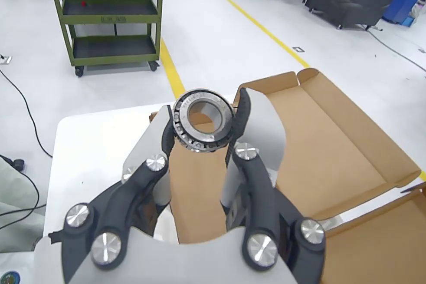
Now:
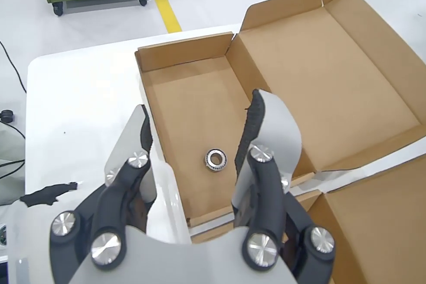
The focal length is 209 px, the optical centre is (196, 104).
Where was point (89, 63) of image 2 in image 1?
[108, 124]
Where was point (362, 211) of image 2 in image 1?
[336, 260]
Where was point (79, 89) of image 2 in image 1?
[98, 146]
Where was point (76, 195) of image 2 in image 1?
hidden
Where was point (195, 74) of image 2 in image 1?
hidden
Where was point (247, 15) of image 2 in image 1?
[238, 91]
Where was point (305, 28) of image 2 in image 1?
[285, 101]
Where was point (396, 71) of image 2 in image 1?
[361, 137]
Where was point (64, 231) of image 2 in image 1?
on the gripper
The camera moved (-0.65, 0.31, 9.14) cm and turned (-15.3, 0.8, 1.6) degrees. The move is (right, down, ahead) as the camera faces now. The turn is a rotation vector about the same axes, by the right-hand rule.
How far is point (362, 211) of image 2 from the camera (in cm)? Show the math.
In image 1: (336, 260)
Lens distortion: too large to triangulate
Depth ≈ 26.7 cm
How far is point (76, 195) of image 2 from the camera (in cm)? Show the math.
In image 1: hidden, so can't triangulate
Depth ≈ 31.8 cm
